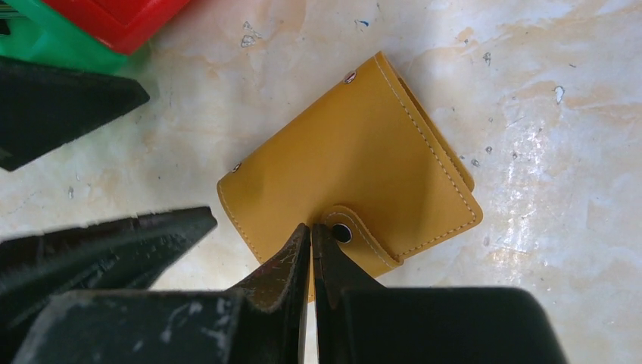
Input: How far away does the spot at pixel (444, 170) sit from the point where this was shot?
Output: Roughly 12.6 centimeters.
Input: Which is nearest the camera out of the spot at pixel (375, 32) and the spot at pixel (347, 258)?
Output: It's the spot at pixel (347, 258).
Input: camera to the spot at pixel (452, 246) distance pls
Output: 15.0 centimeters, roughly.
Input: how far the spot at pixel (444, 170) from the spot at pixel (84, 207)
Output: Approximately 23.6 centimeters.
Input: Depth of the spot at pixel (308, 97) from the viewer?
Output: It's 15.9 centimeters away.
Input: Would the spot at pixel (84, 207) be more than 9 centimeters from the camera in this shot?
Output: yes
